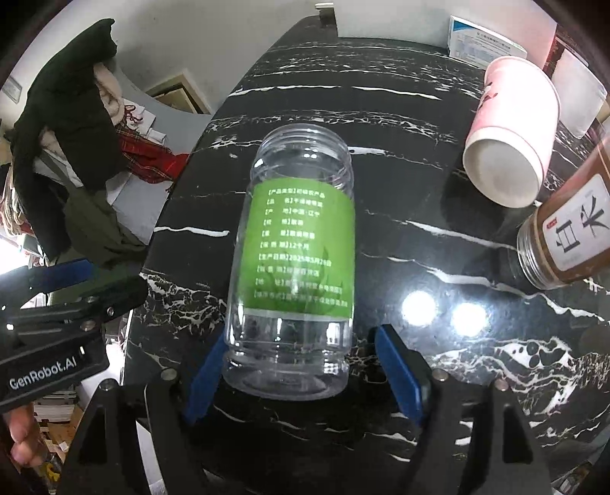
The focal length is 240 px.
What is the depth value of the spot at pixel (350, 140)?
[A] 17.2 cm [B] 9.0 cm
[A] 17.2 cm
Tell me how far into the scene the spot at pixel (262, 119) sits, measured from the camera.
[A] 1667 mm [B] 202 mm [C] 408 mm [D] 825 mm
[B] 202 mm
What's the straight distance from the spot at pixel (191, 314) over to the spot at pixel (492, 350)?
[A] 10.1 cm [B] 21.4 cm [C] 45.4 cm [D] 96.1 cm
[B] 21.4 cm
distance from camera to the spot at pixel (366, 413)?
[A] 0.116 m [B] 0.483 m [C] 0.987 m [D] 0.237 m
[A] 0.116 m
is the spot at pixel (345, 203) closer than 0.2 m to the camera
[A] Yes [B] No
[A] Yes
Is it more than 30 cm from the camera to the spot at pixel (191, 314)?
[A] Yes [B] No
[B] No
